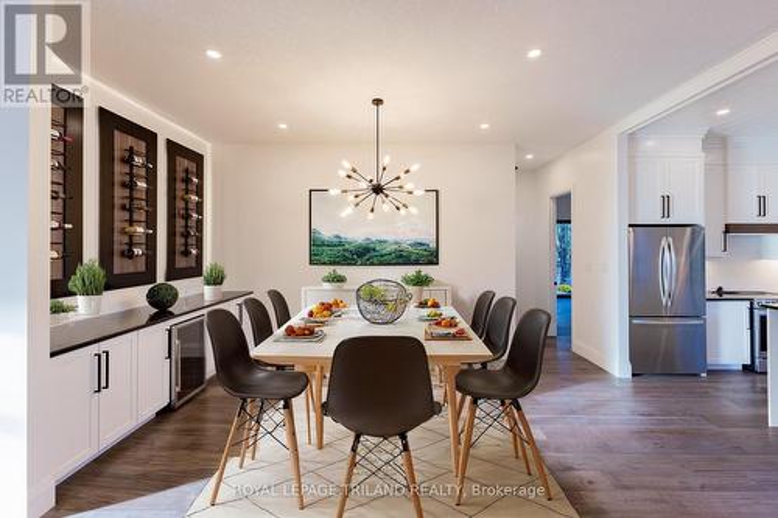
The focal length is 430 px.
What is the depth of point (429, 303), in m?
3.87
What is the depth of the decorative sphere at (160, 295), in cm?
362.1
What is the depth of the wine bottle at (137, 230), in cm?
385.9
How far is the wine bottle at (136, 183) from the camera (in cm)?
389.1
